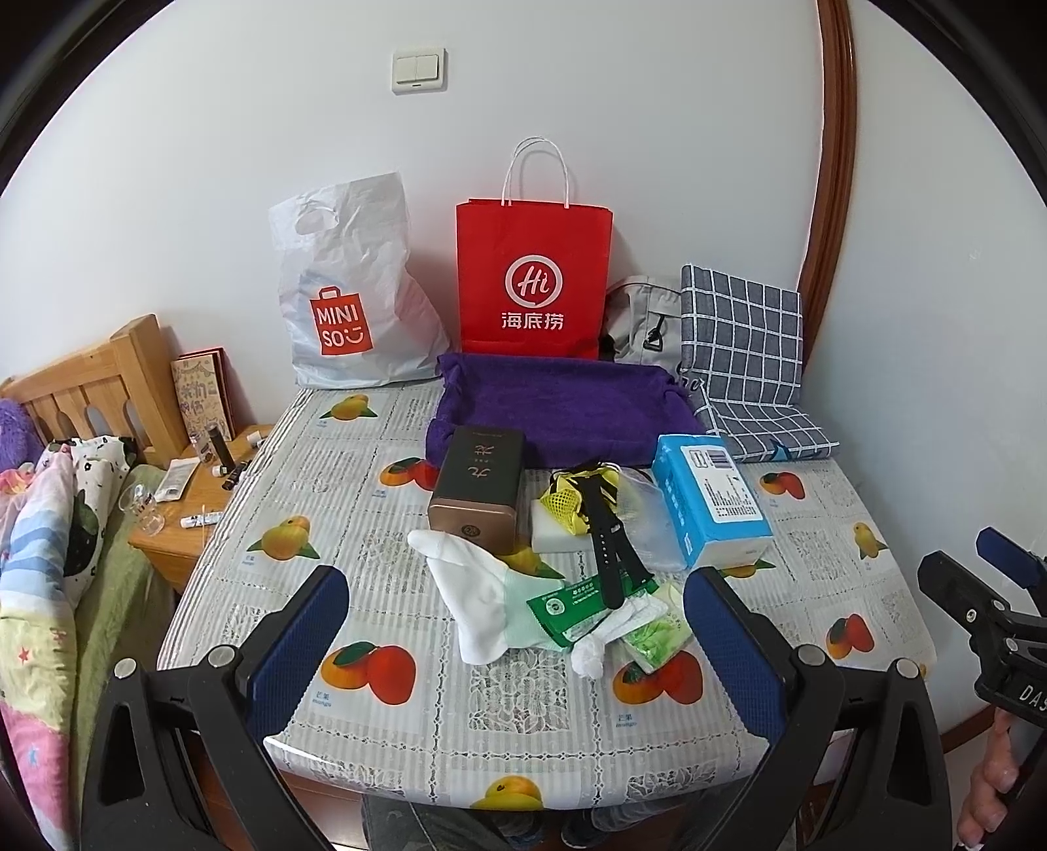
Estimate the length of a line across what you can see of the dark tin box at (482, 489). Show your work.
Real span ≈ 7.9 cm
Opposite edges: (435, 484), (519, 494)
Span in the image = √((519 − 435)² + (494 − 484)²) = 85 px
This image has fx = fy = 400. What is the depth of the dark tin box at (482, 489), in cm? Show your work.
Depth = focal length × real span / span in the image = 400 × 7.9 / 85 = 37.2 cm
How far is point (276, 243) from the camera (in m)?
0.449
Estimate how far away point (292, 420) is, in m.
0.537
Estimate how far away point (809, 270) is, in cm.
62.6
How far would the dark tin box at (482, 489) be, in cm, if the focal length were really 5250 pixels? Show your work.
Depth = focal length × real span / span in the image = 5250 × 7.9 / 85 = 487.9 cm
